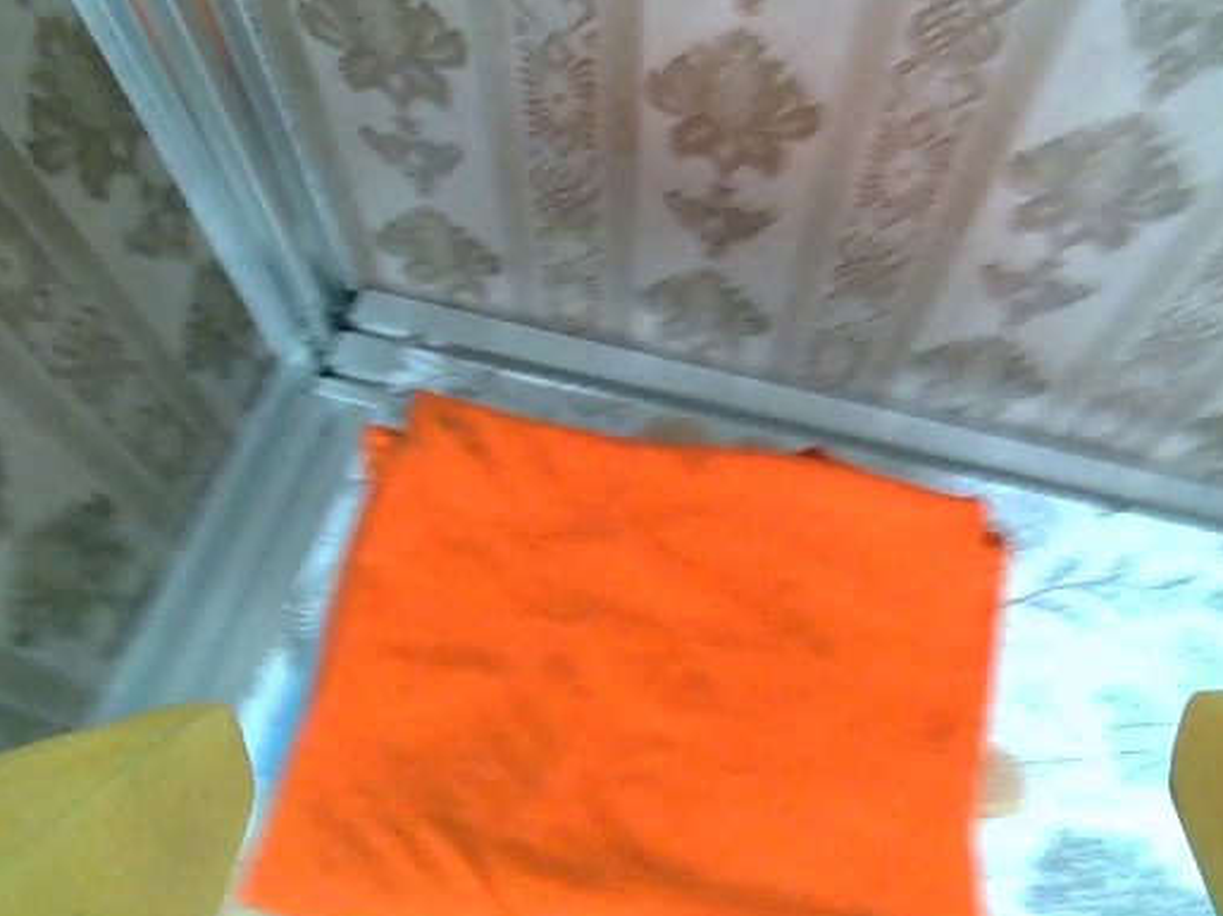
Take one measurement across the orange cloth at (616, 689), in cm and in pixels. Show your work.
True size ≈ 26.1 cm
Edge pixels: (325, 655), (981, 733)
Size in the image = √((981 − 325)² + (733 − 655)²) = 661 px
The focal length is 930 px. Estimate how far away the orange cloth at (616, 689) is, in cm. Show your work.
Distance from the camera = focal length × true size ÷ size in the image = 930 × 26.1 ÷ 661 = 36.7 cm
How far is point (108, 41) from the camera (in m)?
0.340
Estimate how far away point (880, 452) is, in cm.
47.4
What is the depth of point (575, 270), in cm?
46.8
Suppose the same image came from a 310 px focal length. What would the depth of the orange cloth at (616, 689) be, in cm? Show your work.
Distance from the camera = focal length × true size ÷ size in the image = 310 × 26.1 ÷ 661 = 12.2 cm
